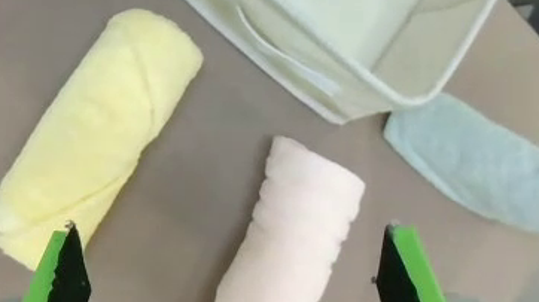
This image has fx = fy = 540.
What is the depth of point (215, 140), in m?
0.48
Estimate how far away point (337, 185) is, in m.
0.42
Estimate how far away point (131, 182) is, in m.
0.46
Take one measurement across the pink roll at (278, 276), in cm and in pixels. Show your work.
Physical span ≈ 8.2 cm
Endpoints: (232, 259), (324, 294)
Span in the image = √((324 − 232)² + (294 − 259)²) = 98 px
